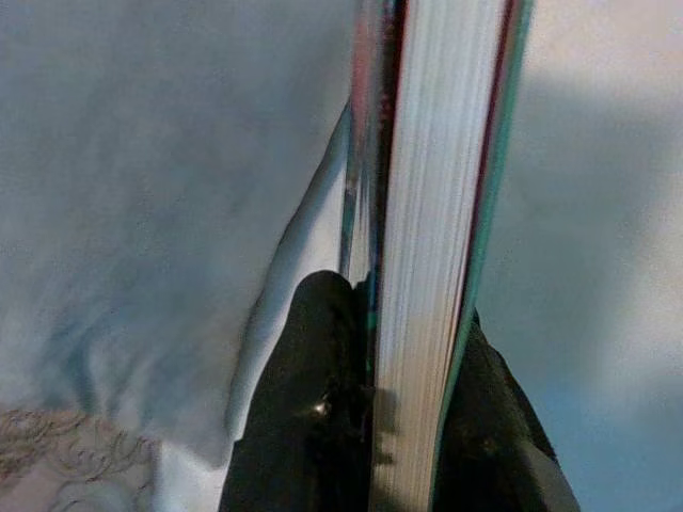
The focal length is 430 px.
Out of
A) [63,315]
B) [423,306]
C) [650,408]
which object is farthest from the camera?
[63,315]

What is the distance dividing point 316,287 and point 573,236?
140 millimetres

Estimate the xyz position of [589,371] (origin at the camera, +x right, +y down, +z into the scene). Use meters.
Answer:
(0.094, 0.046, 0.158)

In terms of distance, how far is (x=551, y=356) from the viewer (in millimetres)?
166

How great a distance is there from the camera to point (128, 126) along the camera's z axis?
0.648 ft

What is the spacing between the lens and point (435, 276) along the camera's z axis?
0.192 feet

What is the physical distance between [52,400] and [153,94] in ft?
0.53

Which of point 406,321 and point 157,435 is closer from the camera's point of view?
point 406,321

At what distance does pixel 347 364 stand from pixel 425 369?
1.2 centimetres

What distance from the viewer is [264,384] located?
0.223 ft

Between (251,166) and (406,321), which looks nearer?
(406,321)

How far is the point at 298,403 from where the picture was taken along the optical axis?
2.38 inches

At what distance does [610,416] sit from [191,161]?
208 mm

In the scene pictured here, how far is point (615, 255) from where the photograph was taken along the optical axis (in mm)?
166

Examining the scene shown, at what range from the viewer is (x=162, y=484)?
11.99 inches

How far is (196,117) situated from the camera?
8.29 inches

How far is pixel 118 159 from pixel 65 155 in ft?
0.07

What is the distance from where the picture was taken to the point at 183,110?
20.7 centimetres

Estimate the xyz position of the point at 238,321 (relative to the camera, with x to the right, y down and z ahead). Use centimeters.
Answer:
(-6.3, 4.7, 27.7)

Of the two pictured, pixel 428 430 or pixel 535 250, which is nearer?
pixel 428 430

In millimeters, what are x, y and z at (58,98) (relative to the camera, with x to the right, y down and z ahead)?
(-122, -65, 188)

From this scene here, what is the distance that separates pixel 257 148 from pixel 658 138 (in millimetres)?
189

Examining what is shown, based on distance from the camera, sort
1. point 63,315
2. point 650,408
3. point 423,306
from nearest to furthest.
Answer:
point 423,306, point 650,408, point 63,315
